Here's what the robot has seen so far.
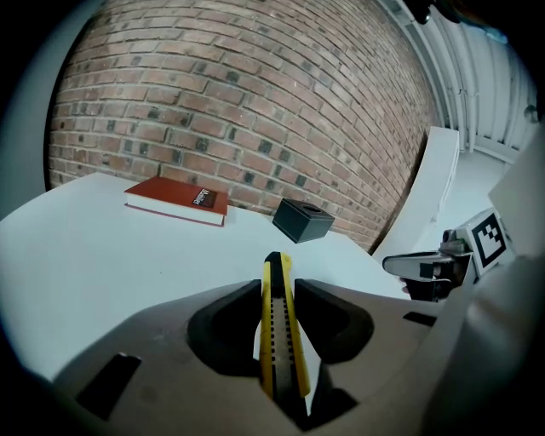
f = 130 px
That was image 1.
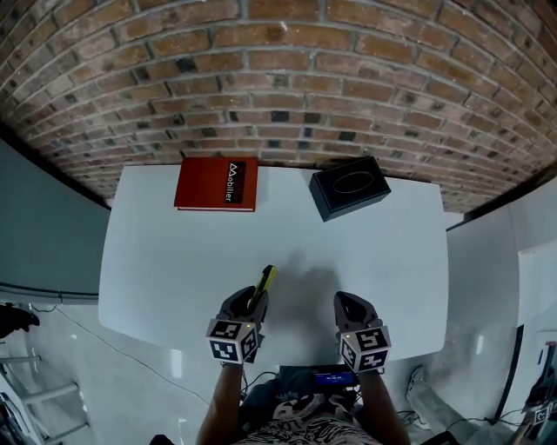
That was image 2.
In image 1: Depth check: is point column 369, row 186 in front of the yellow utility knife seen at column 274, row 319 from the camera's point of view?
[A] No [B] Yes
A

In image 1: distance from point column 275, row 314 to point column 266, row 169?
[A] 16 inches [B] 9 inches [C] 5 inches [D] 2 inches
A

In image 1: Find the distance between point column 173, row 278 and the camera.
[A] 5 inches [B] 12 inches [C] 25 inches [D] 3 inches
A

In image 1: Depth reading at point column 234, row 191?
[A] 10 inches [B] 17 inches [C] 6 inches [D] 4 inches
B

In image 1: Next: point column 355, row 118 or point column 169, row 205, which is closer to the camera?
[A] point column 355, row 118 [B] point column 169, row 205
B

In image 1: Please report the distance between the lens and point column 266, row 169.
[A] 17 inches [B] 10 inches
A

